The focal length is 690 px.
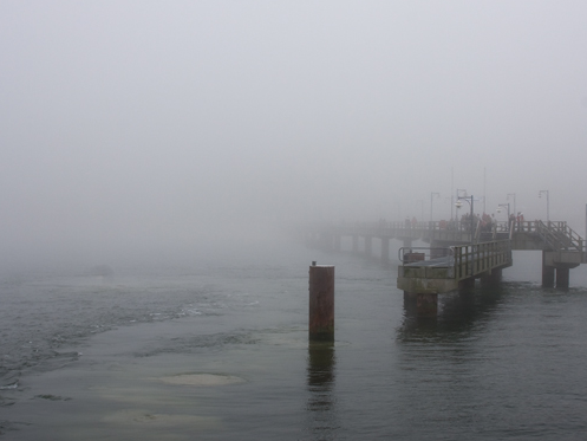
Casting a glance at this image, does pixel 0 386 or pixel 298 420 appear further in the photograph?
pixel 0 386

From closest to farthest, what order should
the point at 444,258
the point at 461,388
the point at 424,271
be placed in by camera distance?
the point at 461,388
the point at 424,271
the point at 444,258

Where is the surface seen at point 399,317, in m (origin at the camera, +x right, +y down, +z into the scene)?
(4.30, 3.92, 27.72)

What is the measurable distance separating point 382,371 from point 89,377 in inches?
285

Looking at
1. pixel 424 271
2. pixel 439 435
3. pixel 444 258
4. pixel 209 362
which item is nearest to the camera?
pixel 439 435

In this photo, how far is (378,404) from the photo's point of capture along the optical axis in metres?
13.9

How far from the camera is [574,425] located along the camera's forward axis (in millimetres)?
12450

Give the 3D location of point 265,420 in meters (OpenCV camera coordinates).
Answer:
(-0.51, 3.67, 12.78)

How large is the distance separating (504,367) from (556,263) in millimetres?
27321

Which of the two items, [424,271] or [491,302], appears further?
[491,302]

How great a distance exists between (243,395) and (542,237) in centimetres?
3506

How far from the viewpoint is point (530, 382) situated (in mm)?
16027

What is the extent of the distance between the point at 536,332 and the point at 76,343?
15.8 m

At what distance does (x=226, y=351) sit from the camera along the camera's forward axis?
805 inches

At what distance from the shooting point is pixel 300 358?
62.1ft

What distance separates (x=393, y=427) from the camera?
12283 mm

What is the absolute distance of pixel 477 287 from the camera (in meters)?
39.7

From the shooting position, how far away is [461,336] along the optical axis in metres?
22.9

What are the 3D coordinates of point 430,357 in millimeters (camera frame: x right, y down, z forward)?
(3828, 3829, 19135)

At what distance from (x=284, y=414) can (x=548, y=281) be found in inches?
1327

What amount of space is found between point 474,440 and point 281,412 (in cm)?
375

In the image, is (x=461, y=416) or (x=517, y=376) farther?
(x=517, y=376)

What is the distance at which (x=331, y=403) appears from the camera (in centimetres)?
1398
